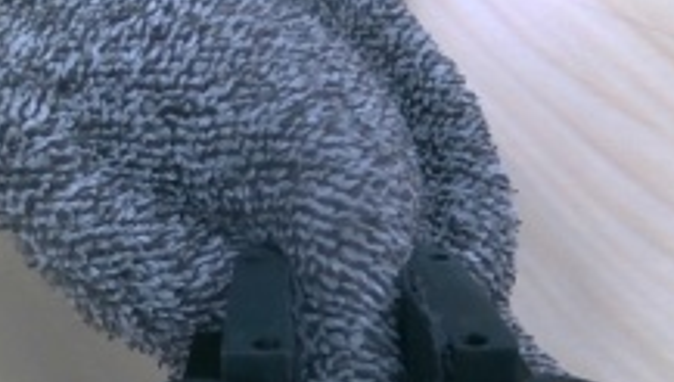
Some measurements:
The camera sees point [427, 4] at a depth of 233 millimetres.
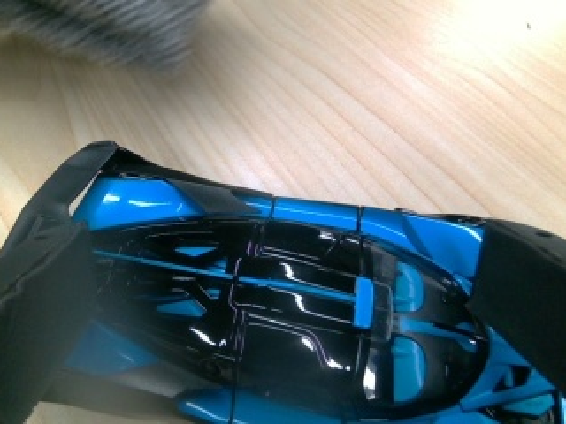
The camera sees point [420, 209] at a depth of 140 millimetres.
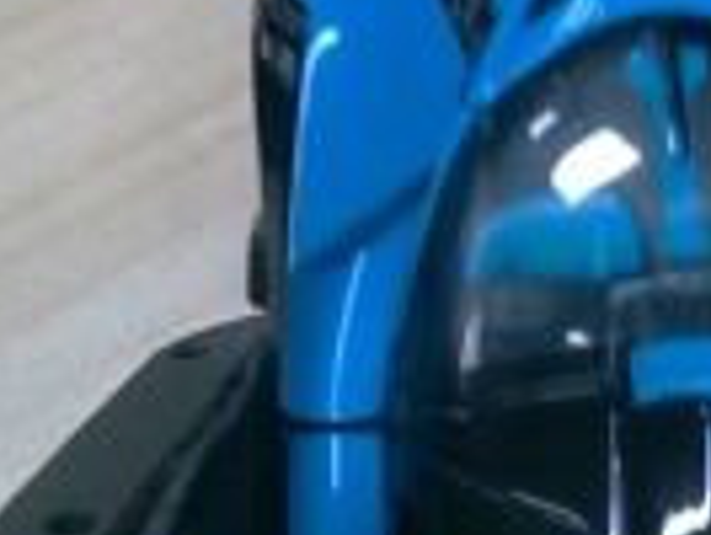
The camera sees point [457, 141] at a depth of 82 millimetres.
